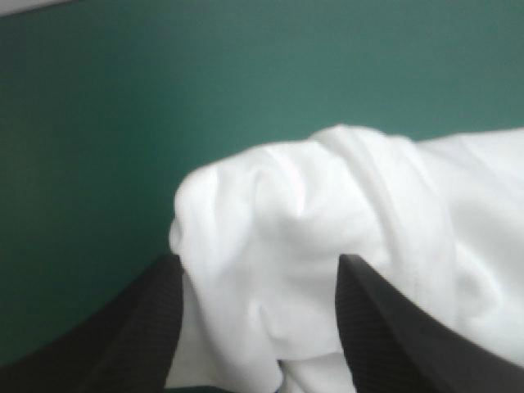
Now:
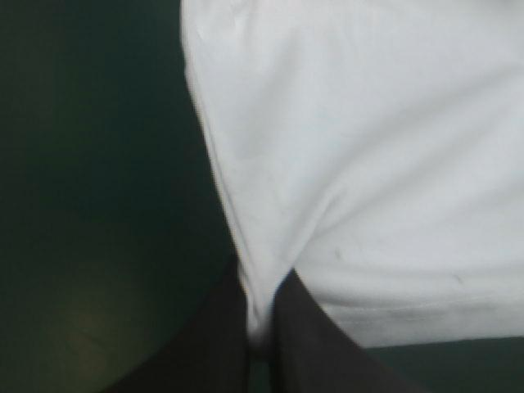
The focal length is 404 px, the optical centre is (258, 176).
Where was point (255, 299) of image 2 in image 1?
moved
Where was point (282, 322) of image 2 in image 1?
on the gripper
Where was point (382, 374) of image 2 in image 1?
on the gripper
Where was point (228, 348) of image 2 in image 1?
on the gripper
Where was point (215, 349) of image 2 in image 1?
on the gripper
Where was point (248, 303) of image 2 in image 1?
on the gripper
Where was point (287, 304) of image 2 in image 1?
on the gripper
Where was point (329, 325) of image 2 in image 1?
on the gripper
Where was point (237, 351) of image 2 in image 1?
on the gripper
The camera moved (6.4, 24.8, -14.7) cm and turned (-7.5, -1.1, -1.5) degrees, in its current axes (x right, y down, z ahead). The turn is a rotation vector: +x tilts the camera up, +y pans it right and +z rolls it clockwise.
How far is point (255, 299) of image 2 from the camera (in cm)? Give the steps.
Same point in image 1: it moved, so can't triangulate
Depth by eye ≈ 10.0 cm
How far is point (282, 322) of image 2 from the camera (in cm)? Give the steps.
Same point in image 1: it moves with the camera, so can't triangulate
Depth by eye ≈ 8.1 cm
